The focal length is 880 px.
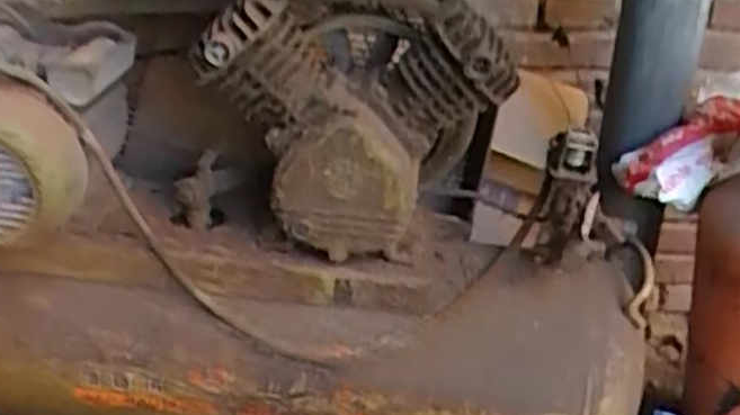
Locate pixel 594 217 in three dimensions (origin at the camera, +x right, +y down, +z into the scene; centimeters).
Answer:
(26.6, 1.2, 105.1)

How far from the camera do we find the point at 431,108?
36.02 inches

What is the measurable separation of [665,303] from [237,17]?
3.516 ft

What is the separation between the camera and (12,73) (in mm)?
919

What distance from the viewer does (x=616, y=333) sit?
1039 millimetres

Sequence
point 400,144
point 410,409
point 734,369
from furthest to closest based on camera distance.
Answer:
point 734,369, point 410,409, point 400,144

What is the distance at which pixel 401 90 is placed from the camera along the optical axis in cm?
90.7

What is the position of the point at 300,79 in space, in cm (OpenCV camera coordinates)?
(-6.8, -12.5, 86.4)

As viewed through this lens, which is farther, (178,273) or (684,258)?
(684,258)

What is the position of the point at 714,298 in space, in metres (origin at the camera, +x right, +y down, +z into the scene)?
(0.477, 0.127, 1.227)

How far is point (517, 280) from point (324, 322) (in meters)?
0.23

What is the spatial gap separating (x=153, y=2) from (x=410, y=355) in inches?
18.90

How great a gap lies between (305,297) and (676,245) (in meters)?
0.80

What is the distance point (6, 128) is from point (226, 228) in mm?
259

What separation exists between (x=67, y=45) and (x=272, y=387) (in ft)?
1.44

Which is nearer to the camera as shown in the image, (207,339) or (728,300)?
(207,339)

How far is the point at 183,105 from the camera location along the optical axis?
108.2 cm

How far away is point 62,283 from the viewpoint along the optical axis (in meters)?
0.99

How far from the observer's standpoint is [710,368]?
1.17 m

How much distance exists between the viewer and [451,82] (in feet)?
2.86

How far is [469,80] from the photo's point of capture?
0.84 meters

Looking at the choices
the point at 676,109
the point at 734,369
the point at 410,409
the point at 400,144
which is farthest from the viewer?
the point at 676,109
